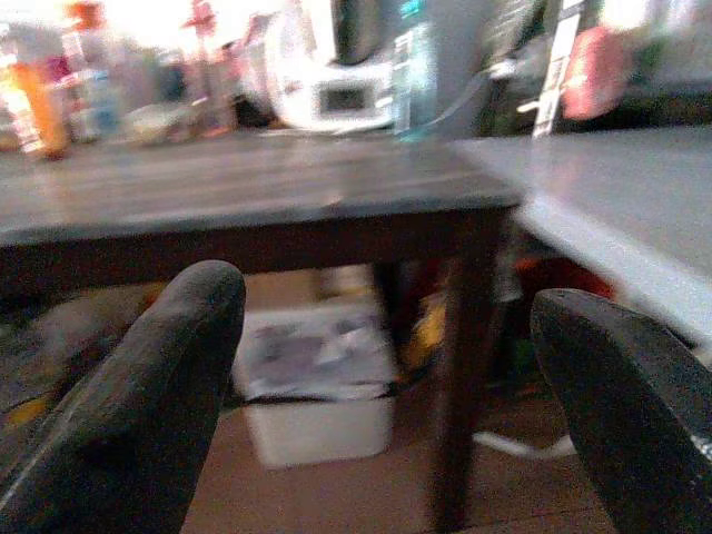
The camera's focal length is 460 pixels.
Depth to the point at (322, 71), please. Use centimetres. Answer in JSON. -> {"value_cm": 88.5}
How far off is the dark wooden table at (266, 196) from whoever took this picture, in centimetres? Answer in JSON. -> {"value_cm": 54.5}
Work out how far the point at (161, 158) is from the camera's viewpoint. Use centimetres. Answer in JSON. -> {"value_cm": 76.4}
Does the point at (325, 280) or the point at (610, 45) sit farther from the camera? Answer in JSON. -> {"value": "point at (325, 280)"}
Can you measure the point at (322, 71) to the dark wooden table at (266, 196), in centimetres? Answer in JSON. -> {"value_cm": 45.5}
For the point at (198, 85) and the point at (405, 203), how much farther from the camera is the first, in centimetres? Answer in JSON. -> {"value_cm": 39.8}
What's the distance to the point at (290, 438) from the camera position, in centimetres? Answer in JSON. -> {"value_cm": 99.2}
